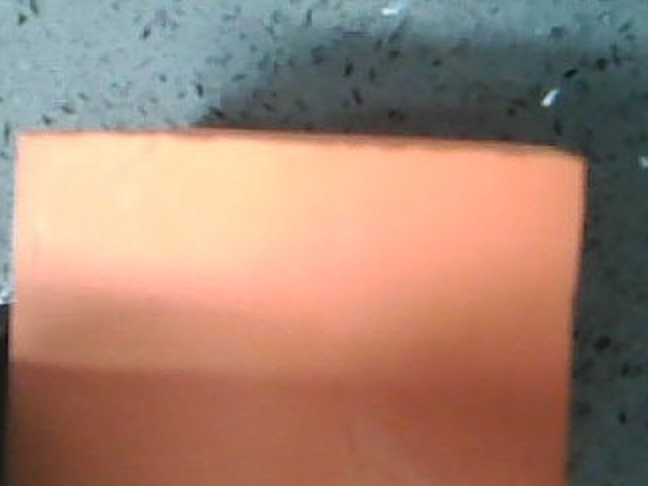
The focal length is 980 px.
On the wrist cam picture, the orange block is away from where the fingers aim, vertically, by 1.7 centimeters up.
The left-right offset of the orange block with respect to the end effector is 0.8 centimeters left.
